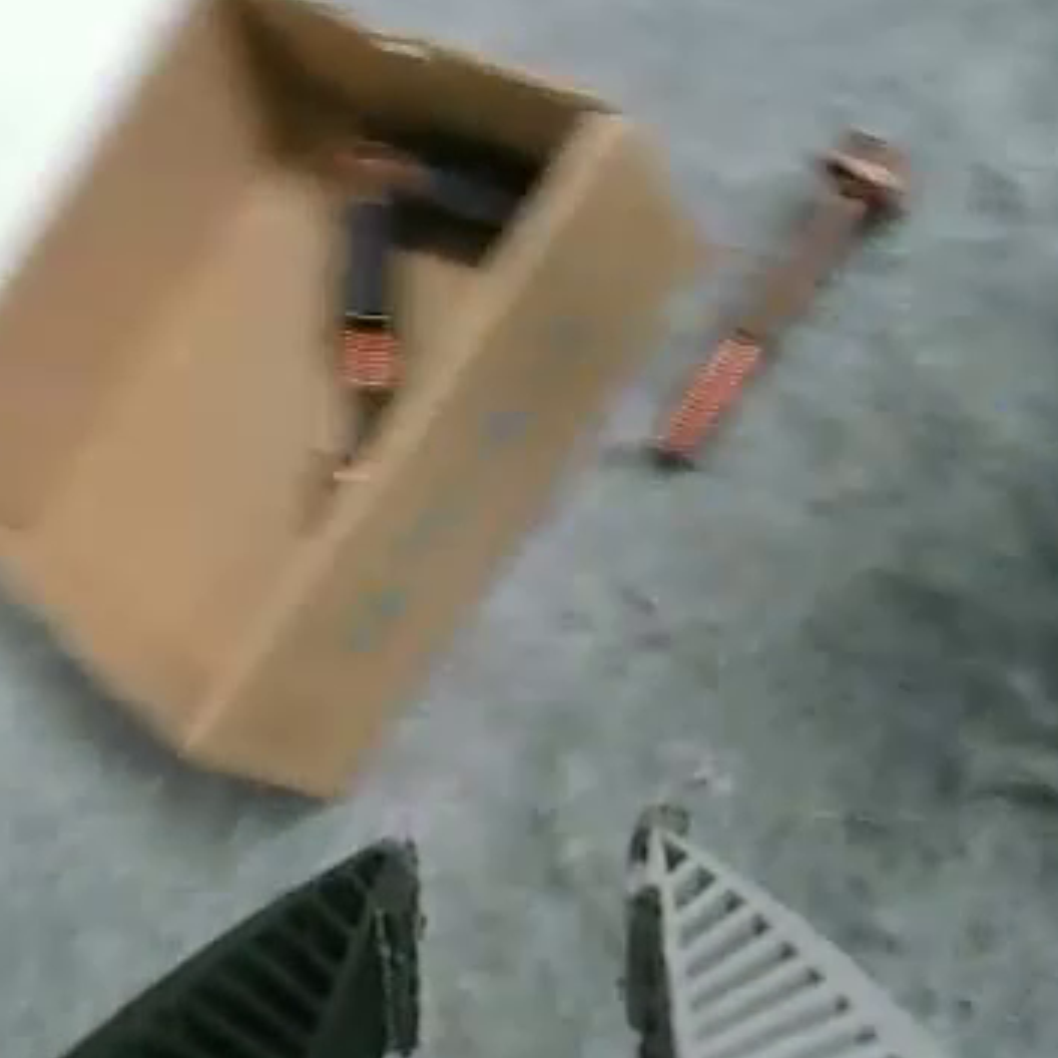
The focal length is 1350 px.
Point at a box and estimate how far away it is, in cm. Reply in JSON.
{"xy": [272, 533], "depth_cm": 35.3}
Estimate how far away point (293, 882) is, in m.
0.318
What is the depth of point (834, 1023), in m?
0.096
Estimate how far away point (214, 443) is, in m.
0.374
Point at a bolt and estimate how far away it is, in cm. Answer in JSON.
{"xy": [773, 299], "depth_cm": 29.5}
